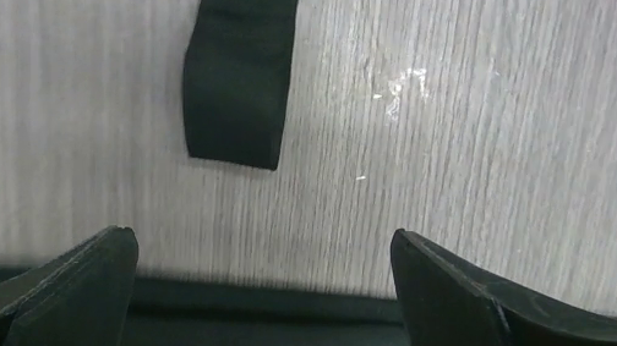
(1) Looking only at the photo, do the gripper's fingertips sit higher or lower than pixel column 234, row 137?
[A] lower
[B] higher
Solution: [A] lower
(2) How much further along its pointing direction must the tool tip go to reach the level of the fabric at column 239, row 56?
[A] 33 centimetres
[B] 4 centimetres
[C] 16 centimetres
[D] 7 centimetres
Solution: [D] 7 centimetres
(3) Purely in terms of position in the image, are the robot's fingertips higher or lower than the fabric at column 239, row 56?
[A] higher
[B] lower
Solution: [B] lower
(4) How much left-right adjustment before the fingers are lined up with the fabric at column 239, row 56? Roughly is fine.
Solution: left 1 centimetre
